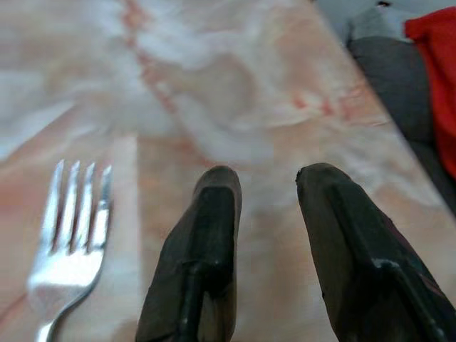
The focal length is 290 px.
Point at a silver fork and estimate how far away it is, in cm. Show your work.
Pixel: (65, 271)
Endpoints: (39, 246), (102, 260)
Span in pixels = √((102 − 39)² + (260 − 246)²) = 65 px
Real span ≈ 2.4 cm
Depth = focal length × real span ÷ span in pixels = 290 × 2.4 ÷ 65 = 10.7 cm
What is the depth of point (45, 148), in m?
0.135
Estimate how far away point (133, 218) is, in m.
0.127
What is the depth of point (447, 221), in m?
0.186
